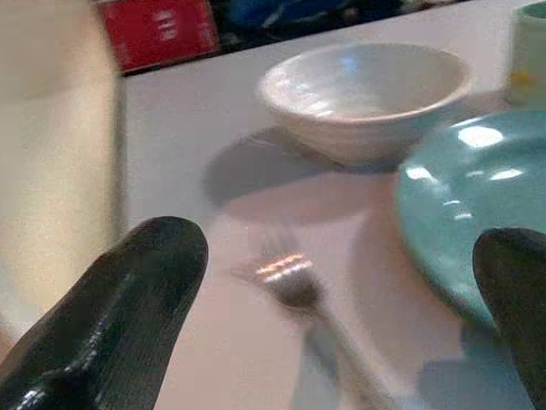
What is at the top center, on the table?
It's a whitish bowl.
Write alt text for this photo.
Two dark gripper fingers reach over a pale table with a fork and some dishes on it.
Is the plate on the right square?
No, it's round.
How far are the fork at [296, 287] and the spot at [305, 57] from each other in m? Leave out the unit.
0.214
Looking at this photo, what's the depth of the fork at [296, 287] in m? Leave out the unit.
0.238
